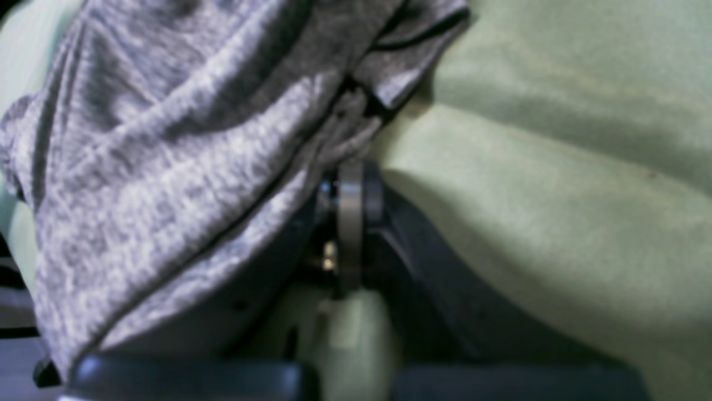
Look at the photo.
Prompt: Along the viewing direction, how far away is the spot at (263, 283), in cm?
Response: around 6.4 centimetres

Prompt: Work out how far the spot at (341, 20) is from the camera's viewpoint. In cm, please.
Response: around 10.8 centimetres

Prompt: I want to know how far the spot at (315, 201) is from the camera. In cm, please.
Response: around 9.5 centimetres

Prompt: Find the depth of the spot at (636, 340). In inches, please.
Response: around 3.2 inches

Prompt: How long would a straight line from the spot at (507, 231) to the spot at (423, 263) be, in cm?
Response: around 4.2 centimetres

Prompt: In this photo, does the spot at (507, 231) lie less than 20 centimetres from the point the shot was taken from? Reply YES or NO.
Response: YES

